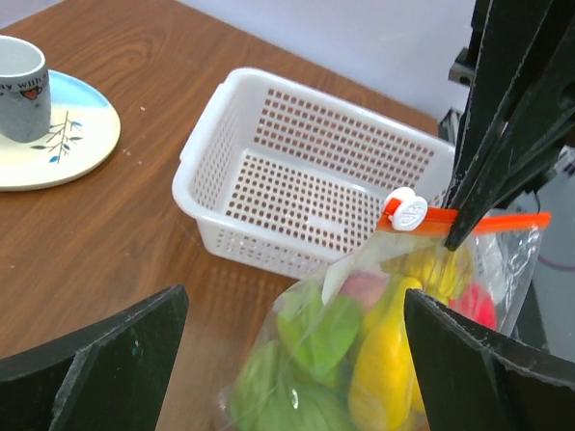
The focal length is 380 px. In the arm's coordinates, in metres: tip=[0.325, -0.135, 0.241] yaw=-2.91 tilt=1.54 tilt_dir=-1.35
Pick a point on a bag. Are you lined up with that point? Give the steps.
Bag: pixel (386, 347)
Where the gripper would land if lowered straight down: (223, 428)
Offset right in the image ≈ 0.069 m
Offset up in the image ≈ 0.010 m
Image right, in the arm's axes = (cos(yaw), sin(yaw)) = (cos(-2.91), sin(-2.91)) = (-0.973, -0.230)
Image up, in the arm's axes = (-sin(yaw), cos(yaw)) = (0.230, -0.973)
Move = offset right × image right + offset up × image up = 0.069 × (-0.973, -0.230) + 0.010 × (0.230, -0.973) = (-0.065, -0.026) m
Target = tip + move = (0.325, -0.135) + (-0.065, -0.026) = (0.260, -0.161) m
Length of the move = √((-0.065)² + (-0.026)²) = 0.070 m
Lined up (within 0.02 m)? 0.070 ≥ 0.02, so no
